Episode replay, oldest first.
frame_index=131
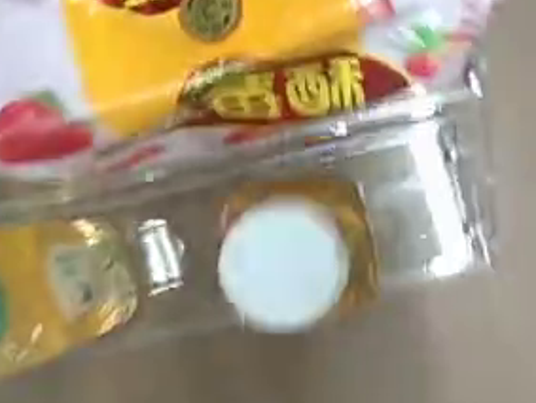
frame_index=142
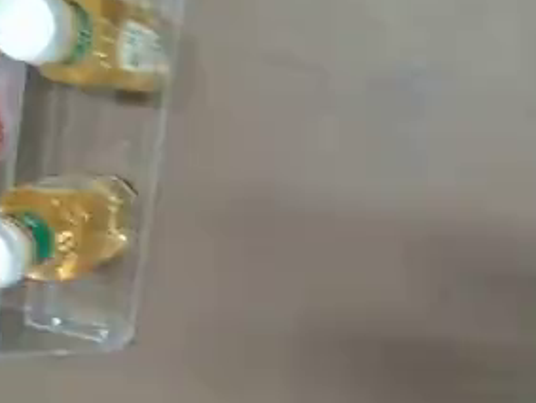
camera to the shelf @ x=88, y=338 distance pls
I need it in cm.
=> The range from the camera to the shelf @ x=88, y=338 is 60.1 cm.
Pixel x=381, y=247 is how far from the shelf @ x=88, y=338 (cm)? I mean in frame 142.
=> The shelf @ x=88, y=338 and pixel x=381, y=247 are 24.9 cm apart.
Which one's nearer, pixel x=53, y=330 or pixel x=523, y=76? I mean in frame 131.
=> Comparing how far pixel x=53, y=330 and pixel x=523, y=76 are from the camera, the nearer is pixel x=53, y=330.
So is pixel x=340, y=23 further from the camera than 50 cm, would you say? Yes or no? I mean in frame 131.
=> no
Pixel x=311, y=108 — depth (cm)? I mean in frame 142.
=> In camera coordinates, pixel x=311, y=108 has a depth of 54.3 cm.
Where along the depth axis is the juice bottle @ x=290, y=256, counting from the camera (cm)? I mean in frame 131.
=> The juice bottle @ x=290, y=256 lies at roughly 22.2 cm from the camera.
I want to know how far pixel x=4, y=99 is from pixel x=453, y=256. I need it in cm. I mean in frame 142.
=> The actual distance between pixel x=4, y=99 and pixel x=453, y=256 is close to 32.8 cm.
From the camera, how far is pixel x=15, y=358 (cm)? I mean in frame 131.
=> The camera is separated from pixel x=15, y=358 by 29.6 cm.
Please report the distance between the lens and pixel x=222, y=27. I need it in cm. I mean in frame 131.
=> Pixel x=222, y=27 sits 21.2 cm from the camera.
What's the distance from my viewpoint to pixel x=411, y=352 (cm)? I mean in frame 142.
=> Pixel x=411, y=352 is at a depth of 54.8 cm.
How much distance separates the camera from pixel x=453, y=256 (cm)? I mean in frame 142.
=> The range from the camera to pixel x=453, y=256 is 53.4 cm.
